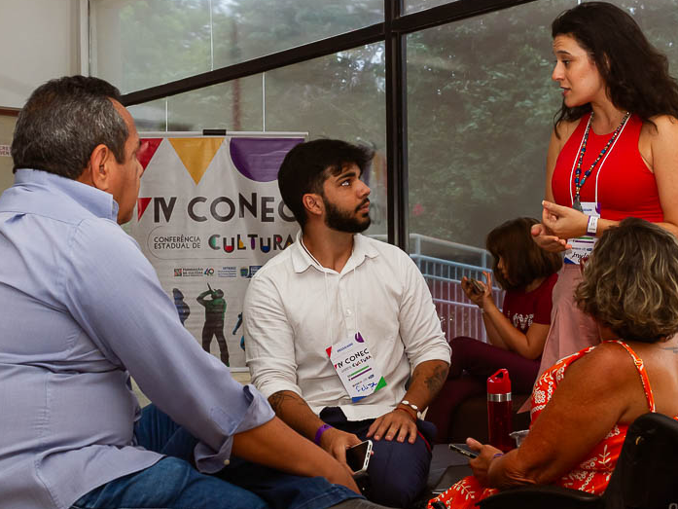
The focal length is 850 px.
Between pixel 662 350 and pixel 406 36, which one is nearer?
pixel 662 350

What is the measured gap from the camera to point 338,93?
5.13 m

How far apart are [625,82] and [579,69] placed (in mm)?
131

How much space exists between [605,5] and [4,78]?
5652 millimetres

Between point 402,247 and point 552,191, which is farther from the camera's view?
point 402,247

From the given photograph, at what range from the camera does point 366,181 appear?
4858 mm

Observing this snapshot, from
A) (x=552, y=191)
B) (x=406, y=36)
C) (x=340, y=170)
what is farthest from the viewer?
(x=406, y=36)

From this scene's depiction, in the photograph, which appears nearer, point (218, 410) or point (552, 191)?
point (218, 410)

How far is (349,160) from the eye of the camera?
2.98 metres

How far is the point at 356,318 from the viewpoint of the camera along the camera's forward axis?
8.94 ft

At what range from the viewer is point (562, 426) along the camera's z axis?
1585 millimetres

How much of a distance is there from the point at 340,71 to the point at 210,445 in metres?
3.92

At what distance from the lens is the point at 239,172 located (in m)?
4.77

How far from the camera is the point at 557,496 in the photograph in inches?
60.4

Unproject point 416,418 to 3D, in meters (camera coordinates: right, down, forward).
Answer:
(0.23, 0.47, 2.47)

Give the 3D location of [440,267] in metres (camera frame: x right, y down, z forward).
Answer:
(0.56, 0.07, 4.70)

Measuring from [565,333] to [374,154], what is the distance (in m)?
2.74

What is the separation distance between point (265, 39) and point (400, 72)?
1.27 meters

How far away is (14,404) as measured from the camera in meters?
1.32

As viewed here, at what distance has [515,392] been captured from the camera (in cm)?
313

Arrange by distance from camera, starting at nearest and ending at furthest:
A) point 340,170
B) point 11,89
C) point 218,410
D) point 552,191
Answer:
point 218,410 < point 552,191 < point 340,170 < point 11,89

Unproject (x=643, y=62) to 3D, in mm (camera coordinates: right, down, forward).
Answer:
(818, -515, 2268)

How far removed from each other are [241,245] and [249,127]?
1.28m
